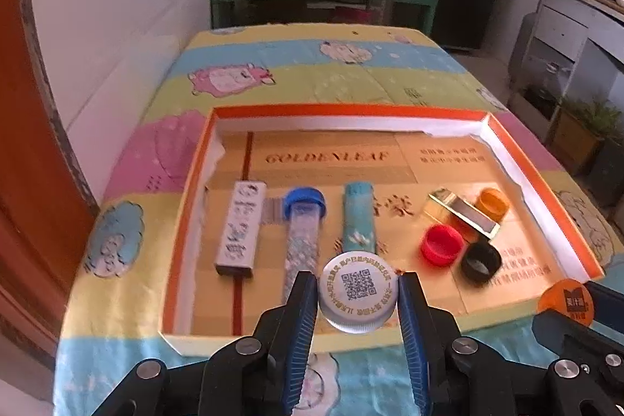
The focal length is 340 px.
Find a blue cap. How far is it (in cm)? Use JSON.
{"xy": [300, 193], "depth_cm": 23.1}
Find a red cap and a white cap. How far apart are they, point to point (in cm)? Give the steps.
Red cap: at (443, 242), depth ≈ 24.7 cm
White cap: at (358, 284), depth ≈ 11.9 cm
Gap across the image ≈ 6.3 cm
Depth gap = 24.7 − 11.9 = 12.8 cm
Straight-line distance = √(gap across the image² + depth gap²) = √(6.3² + 12.8²) = 14.3 cm
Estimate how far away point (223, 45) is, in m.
0.525
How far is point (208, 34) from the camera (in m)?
0.574
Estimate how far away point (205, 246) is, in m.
0.221
